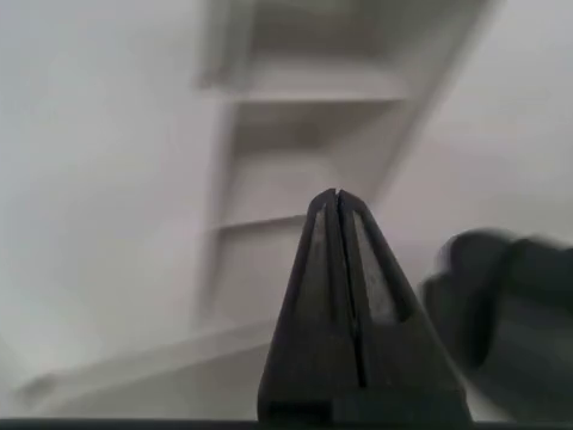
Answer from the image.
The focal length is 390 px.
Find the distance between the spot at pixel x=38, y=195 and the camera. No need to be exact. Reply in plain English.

The spot at pixel x=38, y=195 has a depth from the camera of 221 mm.

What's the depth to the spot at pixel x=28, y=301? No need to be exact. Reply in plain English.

The spot at pixel x=28, y=301 has a depth from the camera of 265 mm.

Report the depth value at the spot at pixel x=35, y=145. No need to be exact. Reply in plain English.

The camera's distance to the spot at pixel x=35, y=145 comes out to 203 mm.

